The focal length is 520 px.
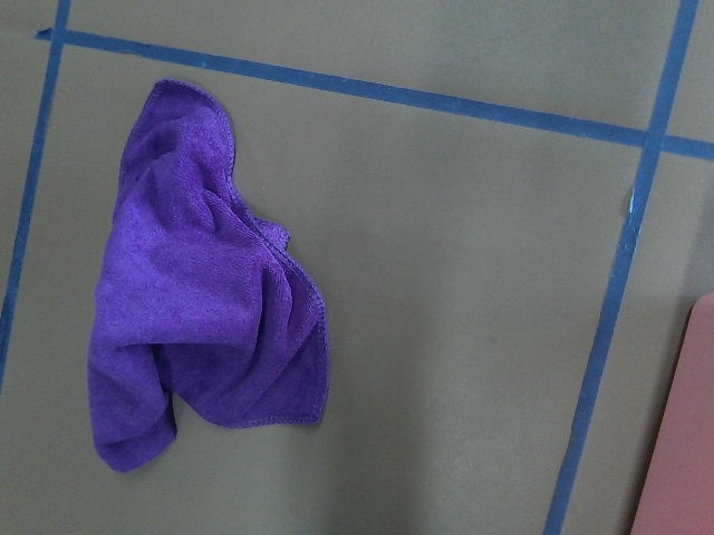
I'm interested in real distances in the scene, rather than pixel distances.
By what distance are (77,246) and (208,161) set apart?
125mm

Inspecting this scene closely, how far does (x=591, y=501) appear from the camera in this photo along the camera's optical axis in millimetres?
314

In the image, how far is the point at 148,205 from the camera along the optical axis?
1.061ft

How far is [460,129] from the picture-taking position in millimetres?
319

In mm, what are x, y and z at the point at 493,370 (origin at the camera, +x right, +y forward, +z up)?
(84, 321, -65)

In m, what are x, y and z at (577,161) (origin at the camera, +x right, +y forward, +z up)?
(0.131, 0.308, 0.063)

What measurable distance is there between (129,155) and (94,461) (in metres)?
0.220

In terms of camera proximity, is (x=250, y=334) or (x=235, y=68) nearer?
(x=250, y=334)

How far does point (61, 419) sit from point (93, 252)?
12.4 centimetres

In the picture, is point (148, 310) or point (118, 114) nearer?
point (148, 310)

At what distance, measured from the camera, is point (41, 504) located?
378mm

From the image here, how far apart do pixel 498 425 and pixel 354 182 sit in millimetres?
178

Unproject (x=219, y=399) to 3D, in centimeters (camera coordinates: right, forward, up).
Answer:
(-9.2, 34.3, -8.9)

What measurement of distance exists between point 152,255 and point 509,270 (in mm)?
215

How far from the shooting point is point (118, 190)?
35.6cm

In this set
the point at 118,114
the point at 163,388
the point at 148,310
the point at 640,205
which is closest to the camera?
the point at 148,310

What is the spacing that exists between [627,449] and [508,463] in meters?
0.071

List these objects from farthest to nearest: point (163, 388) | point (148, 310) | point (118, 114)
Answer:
point (118, 114), point (163, 388), point (148, 310)

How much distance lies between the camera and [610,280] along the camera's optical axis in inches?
12.12

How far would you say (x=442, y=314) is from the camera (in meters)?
0.325

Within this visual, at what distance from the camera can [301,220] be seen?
339 mm

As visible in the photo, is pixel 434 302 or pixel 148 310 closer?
pixel 148 310

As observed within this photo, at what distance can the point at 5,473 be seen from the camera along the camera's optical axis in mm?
382
